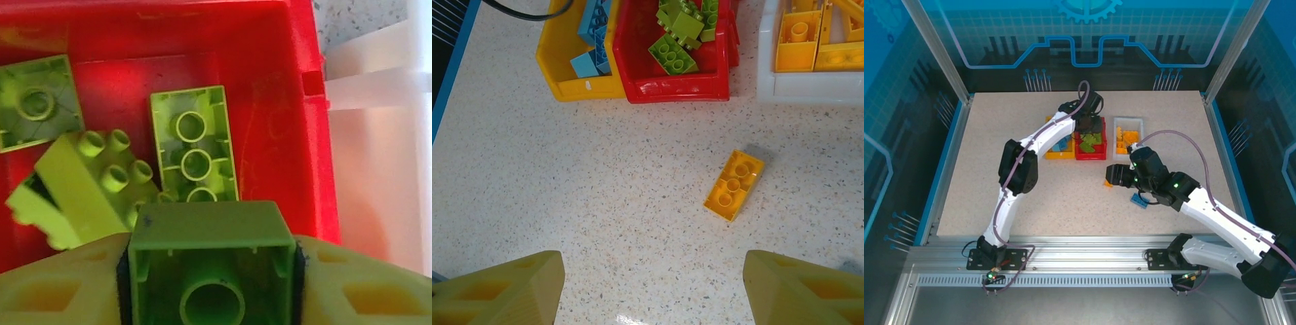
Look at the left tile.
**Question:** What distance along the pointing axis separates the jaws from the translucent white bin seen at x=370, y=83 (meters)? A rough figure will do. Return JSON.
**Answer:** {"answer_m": 0.08}

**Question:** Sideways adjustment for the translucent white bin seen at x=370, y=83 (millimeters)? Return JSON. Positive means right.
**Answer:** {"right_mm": 62}

